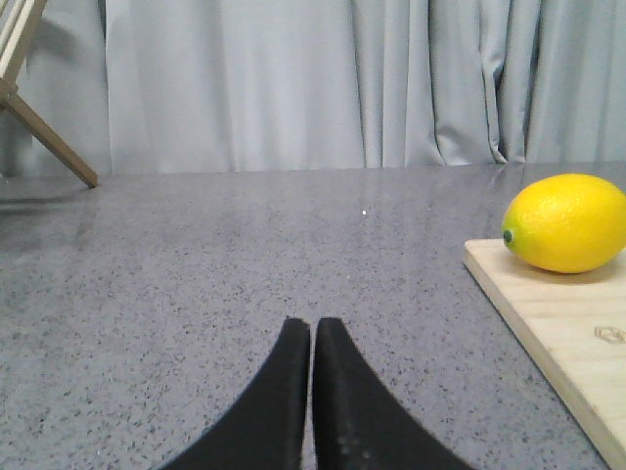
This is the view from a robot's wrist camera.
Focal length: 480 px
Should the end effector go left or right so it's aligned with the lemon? Right.
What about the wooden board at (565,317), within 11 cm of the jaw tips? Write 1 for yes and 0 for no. 0
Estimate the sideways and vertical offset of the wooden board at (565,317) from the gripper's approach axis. Right: 14.8 cm, then down: 8.2 cm.
